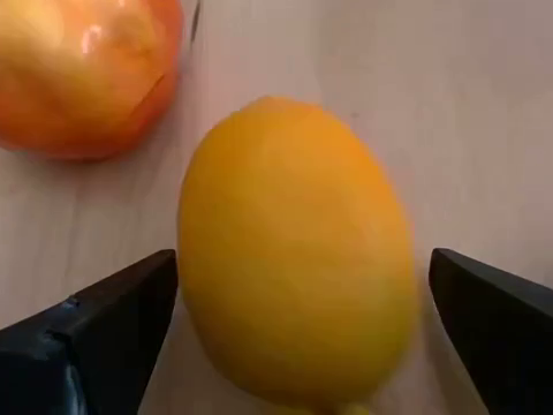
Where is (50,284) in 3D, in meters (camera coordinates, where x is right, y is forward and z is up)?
(-0.080, 0.129, -0.027)

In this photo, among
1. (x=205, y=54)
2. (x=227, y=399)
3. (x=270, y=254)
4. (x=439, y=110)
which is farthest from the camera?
(x=205, y=54)

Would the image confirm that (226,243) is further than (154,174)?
No

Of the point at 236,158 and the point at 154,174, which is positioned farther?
the point at 154,174

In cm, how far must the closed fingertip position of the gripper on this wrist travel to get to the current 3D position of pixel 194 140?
6.9

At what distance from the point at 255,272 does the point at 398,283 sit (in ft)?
0.108

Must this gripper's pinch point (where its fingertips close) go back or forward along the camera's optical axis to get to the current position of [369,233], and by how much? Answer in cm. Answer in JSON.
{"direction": "back", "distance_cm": 2.9}

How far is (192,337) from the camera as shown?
0.386 feet

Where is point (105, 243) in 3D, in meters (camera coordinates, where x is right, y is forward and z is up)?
(-0.062, 0.132, -0.013)

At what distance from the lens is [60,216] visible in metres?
0.138

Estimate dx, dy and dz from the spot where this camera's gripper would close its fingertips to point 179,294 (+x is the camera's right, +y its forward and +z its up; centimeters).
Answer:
(-4.0, 1.2, -1.0)

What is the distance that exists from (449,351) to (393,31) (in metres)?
0.121

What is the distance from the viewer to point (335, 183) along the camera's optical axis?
0.265 ft

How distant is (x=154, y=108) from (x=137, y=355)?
7.8 centimetres

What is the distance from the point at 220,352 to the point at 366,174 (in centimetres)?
5.1

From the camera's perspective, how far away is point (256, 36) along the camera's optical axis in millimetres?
159

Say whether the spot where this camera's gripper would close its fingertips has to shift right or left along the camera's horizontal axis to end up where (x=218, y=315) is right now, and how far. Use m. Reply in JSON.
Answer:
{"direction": "left", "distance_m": 0.020}

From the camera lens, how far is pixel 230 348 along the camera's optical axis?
79mm

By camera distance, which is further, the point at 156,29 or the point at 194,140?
the point at 194,140

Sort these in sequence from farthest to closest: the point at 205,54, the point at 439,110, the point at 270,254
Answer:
the point at 205,54 → the point at 439,110 → the point at 270,254

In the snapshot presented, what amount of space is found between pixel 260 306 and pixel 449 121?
10.2 cm

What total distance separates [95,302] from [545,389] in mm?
86

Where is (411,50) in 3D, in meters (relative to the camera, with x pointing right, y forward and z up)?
(0.053, 0.148, 0.062)

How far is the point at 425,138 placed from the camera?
13.4 centimetres

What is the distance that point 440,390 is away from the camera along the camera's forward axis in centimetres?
10.6

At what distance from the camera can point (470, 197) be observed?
0.408 feet

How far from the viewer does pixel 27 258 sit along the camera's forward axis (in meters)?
0.133
